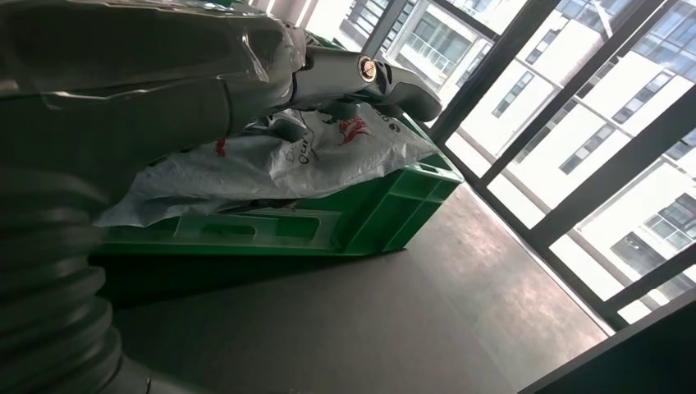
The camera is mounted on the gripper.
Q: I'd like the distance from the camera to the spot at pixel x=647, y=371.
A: It's 20.1 cm away.
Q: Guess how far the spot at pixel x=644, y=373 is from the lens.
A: I'd say 20.2 cm.
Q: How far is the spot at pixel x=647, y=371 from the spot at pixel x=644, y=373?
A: Just about 0.2 cm.
